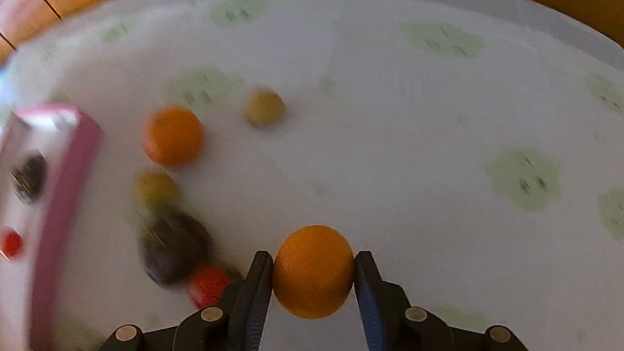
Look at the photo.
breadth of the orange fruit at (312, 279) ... 3.0 cm
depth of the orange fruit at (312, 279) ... 9.5 cm
